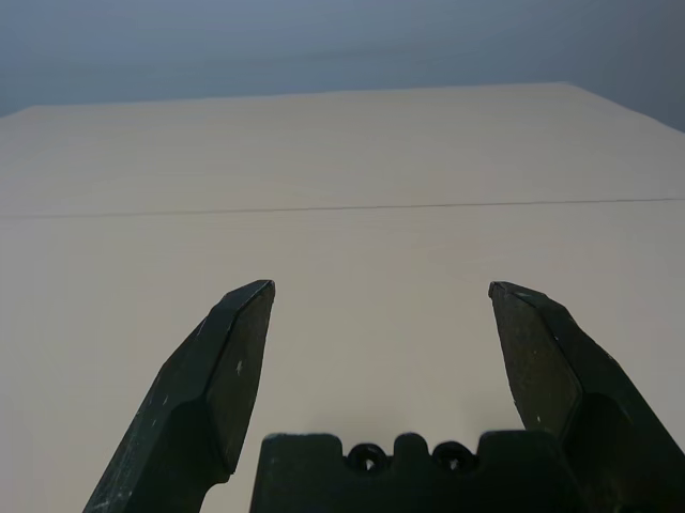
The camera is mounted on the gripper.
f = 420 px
Please report the distance between the lens and point [256, 321]. Reply in plain English.
It's about 110 mm away.

Find the depth of point [650, 444]. Reply in plain English.
Estimated at 68 mm.

Is point [268, 467] farther from the camera than point [530, 387], or is it the other way around? Reply in plain English.
Point [530, 387].

Check whether point [498, 378] lies at a greater depth than point [440, 481].
Yes.

In this picture, how far from the camera is point [303, 475]? Reply in plain English.
About 62 mm.

Please determine how far apart point [268, 467] and point [498, 378] are. Reply in plain English.
Best guess: 182 mm.

If you measured straight from point [650, 444] to point [530, 387] with a ruler, what would you get? Reply in plain English.
Roughly 31 mm.

What's the 3D distance point [256, 321] to point [303, 475]? Reply in plain English.
About 53 mm, straight-line.

